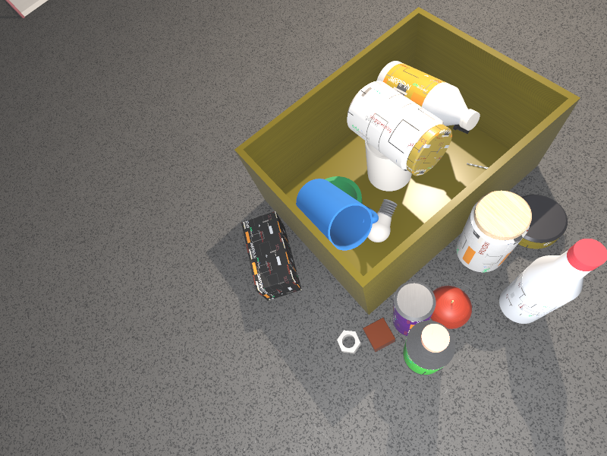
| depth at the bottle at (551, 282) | 448 mm |
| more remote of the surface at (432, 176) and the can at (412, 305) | the surface at (432, 176) |
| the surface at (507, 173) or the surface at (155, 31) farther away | the surface at (155, 31) |
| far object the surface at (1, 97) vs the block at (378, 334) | the surface at (1, 97) |
